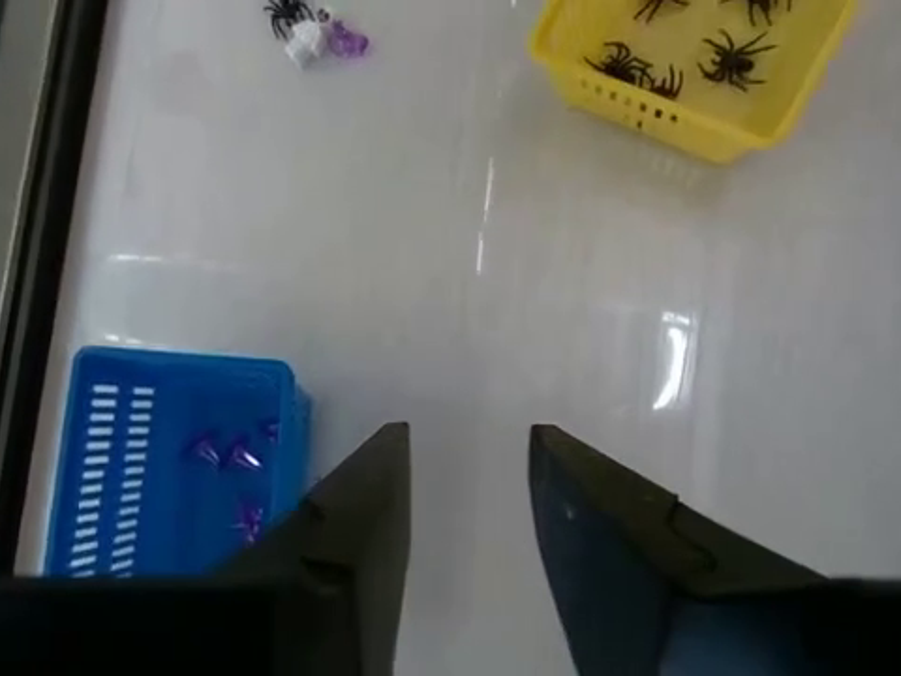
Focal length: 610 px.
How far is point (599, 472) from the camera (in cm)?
8.4
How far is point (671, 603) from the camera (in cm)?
5.8
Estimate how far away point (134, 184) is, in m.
0.36
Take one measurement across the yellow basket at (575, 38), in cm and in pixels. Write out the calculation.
Actual size ≈ 10.4 cm
Opposite edges: (552, 81), (817, 81)
Apparent size = 817 - 552 = 265 px
